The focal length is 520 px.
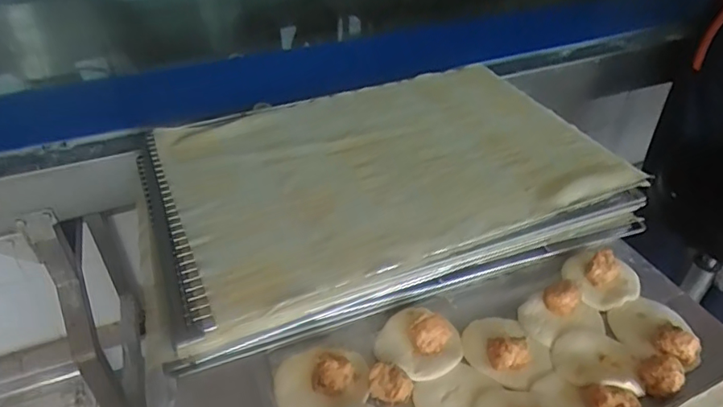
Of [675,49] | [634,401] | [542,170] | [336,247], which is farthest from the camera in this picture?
[675,49]

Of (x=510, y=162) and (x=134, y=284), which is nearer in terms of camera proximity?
(x=510, y=162)

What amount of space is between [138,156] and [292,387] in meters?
0.493

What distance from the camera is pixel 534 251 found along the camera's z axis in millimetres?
640

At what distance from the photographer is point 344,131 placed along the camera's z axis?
2.526 feet

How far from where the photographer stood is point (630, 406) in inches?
19.09

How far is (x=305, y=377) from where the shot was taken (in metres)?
0.528

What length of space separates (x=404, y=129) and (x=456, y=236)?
0.217 meters

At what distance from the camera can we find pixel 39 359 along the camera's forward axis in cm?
141.2

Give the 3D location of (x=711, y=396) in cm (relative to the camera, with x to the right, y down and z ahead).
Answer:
(32.7, 18.1, 48.4)

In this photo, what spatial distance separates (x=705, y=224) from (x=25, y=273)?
1.583 meters

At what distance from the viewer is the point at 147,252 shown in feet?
2.332

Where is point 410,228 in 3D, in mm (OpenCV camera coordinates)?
(58, 29, 615)

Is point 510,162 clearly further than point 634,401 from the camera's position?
Yes

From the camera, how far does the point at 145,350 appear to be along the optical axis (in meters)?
1.424

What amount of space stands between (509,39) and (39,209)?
3.561 feet

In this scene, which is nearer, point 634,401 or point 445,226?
point 634,401

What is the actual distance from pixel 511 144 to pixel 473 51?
67.4 cm

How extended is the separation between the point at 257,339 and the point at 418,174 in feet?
0.996

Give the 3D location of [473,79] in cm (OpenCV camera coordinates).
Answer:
(19.3, -21.3, 88.8)

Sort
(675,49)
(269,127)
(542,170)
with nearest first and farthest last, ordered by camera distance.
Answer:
(542,170) < (269,127) < (675,49)

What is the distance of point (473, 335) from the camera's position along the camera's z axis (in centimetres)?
56.7

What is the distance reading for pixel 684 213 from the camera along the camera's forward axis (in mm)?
1122
